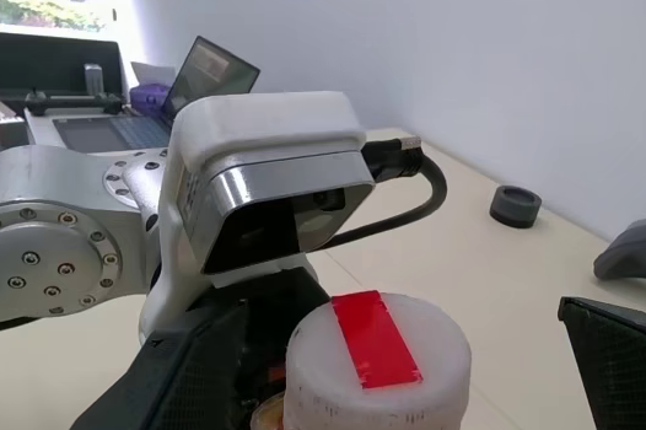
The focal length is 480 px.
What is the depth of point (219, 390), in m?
0.084
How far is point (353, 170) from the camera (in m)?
0.113
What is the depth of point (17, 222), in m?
0.175
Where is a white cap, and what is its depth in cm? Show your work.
Pixel: (430, 351)
Opposite edges: (286, 391), (467, 399)
Apparent size = sqrt((467 - 286)^2 + (399 - 391)^2) = 181 px
Real size: about 3.5 cm
Distance = focal length * real size / apparent size = 480 * 3.5 / 181 = 9.3 cm
